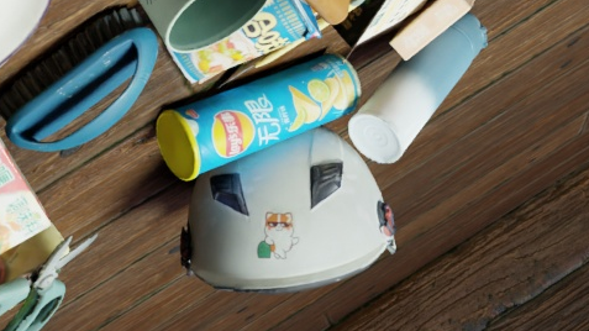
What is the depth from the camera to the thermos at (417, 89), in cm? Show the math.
Opposite edges: (480, 22), (362, 155)
True span across the line of sight: about 19.3 cm
Span in the image = sqrt((480 - 362)^2 + (155 - 22)^2) = 178 px
Focal length: about 1130 px
Distance from the camera = focal length * true span / span in the image = 1130 * 19.3 / 178 = 122.5 cm
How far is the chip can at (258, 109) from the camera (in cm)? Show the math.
Opposite edges: (160, 153), (356, 72)
True span across the line of sight: about 21.5 cm
Span in the image = sqrt((356 - 160)^2 + (153 - 72)^2) = 212 px
Distance from the camera = focal length * true span / span in the image = 1130 * 21.5 / 212 = 114.6 cm
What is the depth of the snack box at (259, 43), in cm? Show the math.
Opposite edges: (181, 67), (310, 8)
True span across the line of sight: about 12.6 cm
Span in the image = sqrt((310 - 181)^2 + (67 - 8)^2) = 142 px
Distance from the camera = focal length * true span / span in the image = 1130 * 12.6 / 142 = 100.3 cm
